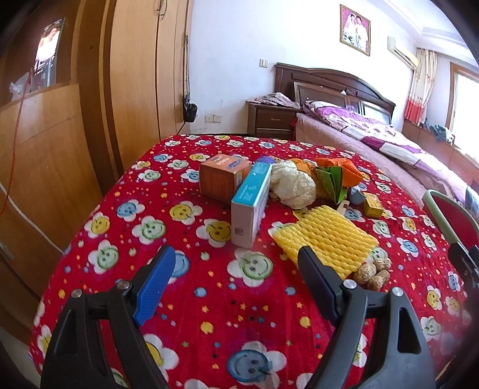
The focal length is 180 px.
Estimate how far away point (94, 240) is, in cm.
15.4
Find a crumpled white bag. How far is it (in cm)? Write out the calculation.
Position in the image: (292, 185)
Edge pixels: (279, 199), (302, 171)
Span in the image = √((302 - 279)² + (199 - 171)²) = 36 px
True span ≈ 4.3 cm
Distance from the camera = focal length · true span / span in the image = 180 · 4.3 / 36 = 21.5 cm
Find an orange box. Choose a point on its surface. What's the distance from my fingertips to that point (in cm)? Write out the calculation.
Where the fingertips would meet: at (237, 245), depth ≈ 13.1 cm
Orange box: at (223, 178), depth ≈ 20.7 cm
Forward = object depth - fingertip depth = 20.7 - 13.1 = 7.6 cm
Right of the fingertips ≈ -1.6 cm
Down from the fingertips ≈ -5.6 cm
Distance = √(forward² + right² + down²) = √(7.6² + (-1.6)² + (-5.6)²) = 9.6 cm
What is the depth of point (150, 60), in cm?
48.7
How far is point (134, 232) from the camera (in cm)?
17.4
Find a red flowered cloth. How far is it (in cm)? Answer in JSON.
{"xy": [210, 284], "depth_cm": 13.5}
